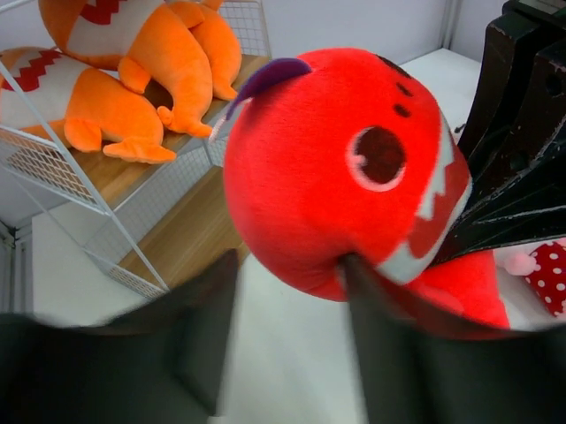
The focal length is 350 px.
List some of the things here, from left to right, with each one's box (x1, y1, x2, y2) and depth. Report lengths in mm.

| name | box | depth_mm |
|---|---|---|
| orange plush toy | [0, 48, 176, 163] | 337 |
| white wire shelf rack | [0, 0, 271, 297] | 621 |
| orange plush toy | [39, 0, 212, 137] | 347 |
| orange plush toy | [166, 0, 241, 101] | 405 |

